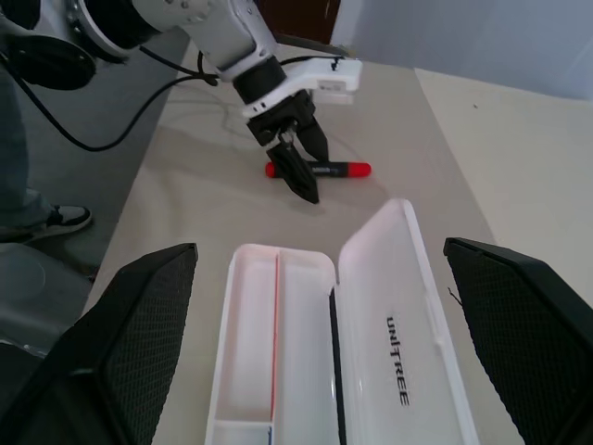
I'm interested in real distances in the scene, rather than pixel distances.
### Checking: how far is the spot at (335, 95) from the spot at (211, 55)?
110 millimetres

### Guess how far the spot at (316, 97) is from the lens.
324 millimetres

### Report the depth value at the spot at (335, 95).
319 millimetres

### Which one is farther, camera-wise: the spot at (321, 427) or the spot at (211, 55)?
the spot at (211, 55)

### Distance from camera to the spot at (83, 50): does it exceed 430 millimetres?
no

